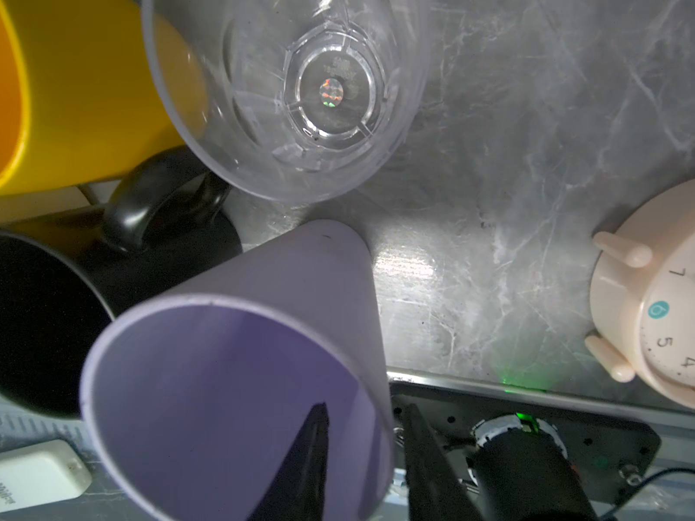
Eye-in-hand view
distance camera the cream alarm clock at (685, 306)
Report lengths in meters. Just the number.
0.148
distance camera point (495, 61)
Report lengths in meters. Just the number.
0.149
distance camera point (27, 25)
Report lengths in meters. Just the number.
0.084
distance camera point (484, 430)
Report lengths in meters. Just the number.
0.209
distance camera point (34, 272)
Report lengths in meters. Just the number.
0.145
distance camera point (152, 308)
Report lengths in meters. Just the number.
0.073
